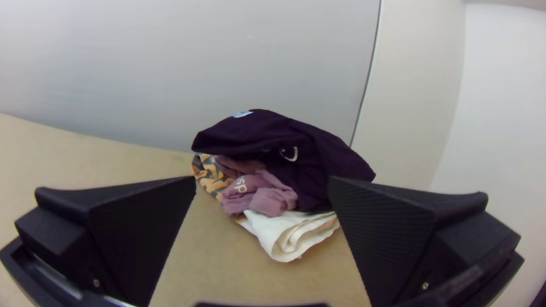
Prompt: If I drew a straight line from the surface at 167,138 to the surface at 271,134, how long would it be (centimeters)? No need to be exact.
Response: Close to 40 centimeters.

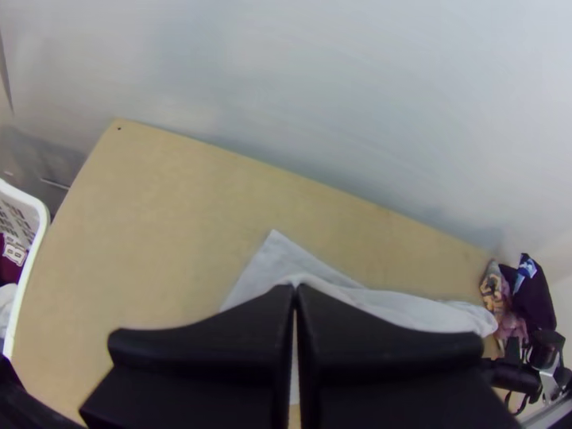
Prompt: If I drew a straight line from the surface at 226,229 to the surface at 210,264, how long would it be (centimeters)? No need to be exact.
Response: Close to 6 centimeters.

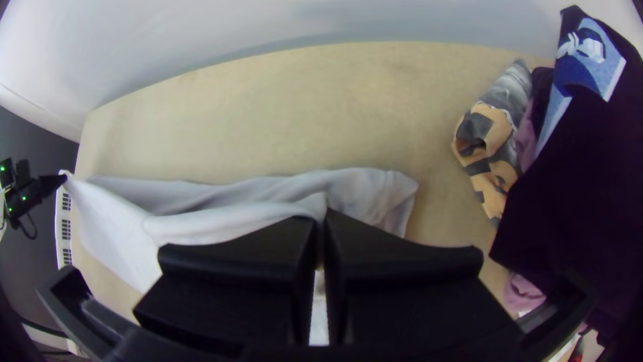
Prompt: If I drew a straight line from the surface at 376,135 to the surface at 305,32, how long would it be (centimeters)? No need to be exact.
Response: Close to 19 centimeters.

